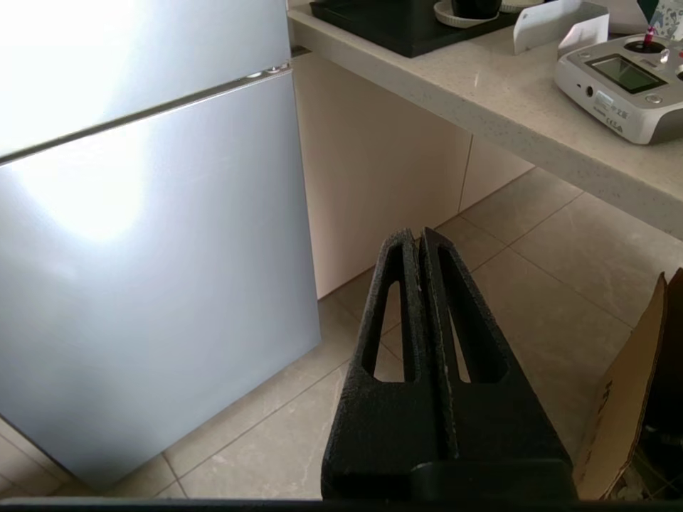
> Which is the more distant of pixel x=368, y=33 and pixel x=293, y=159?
Pixel x=293, y=159.
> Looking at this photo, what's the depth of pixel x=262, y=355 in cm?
Around 114.1cm.
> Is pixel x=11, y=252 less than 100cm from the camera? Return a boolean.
True
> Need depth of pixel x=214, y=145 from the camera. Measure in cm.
Around 73.5cm.
